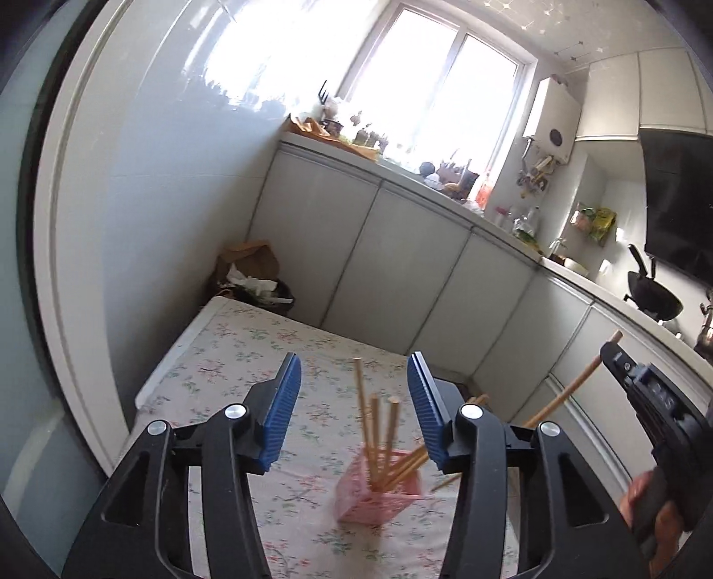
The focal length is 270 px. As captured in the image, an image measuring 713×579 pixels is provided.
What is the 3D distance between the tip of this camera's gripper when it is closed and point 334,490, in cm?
30.2

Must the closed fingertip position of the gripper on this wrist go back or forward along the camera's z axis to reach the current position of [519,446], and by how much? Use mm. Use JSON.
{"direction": "back", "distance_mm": 68}

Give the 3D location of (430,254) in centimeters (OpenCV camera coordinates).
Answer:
(28.4, -14.5, 102.5)

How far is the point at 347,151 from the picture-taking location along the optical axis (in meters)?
0.89

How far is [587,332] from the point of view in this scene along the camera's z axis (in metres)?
0.70

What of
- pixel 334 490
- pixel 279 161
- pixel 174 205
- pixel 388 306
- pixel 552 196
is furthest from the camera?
pixel 552 196

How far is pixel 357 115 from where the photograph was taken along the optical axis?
130.9 cm

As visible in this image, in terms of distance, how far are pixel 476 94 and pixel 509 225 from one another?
91.6 centimetres

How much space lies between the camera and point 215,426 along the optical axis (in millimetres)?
65

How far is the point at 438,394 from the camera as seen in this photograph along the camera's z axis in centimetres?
8.7

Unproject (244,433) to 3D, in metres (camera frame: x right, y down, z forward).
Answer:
(-0.033, 0.042, 0.069)

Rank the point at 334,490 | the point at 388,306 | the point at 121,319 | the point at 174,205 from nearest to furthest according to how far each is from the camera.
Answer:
the point at 334,490
the point at 121,319
the point at 174,205
the point at 388,306

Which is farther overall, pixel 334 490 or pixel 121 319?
pixel 121 319

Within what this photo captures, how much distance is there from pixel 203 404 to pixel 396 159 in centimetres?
151.2

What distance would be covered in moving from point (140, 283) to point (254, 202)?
59.9 cm

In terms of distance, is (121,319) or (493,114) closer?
(121,319)

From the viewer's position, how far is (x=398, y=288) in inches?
42.17

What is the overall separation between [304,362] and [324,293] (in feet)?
1.78

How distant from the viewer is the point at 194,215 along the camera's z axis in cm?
51.2

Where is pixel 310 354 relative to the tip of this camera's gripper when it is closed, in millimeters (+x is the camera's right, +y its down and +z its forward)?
(-98, 98, 443)

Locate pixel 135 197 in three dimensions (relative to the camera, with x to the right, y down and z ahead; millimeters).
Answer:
(-327, -141, 290)

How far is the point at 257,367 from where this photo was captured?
472 mm

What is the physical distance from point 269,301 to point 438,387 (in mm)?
717

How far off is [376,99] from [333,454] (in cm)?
171.7

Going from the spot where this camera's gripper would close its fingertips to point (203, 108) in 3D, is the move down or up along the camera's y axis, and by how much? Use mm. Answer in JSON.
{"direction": "up", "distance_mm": 358}

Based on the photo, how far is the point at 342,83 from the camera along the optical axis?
129.2 centimetres
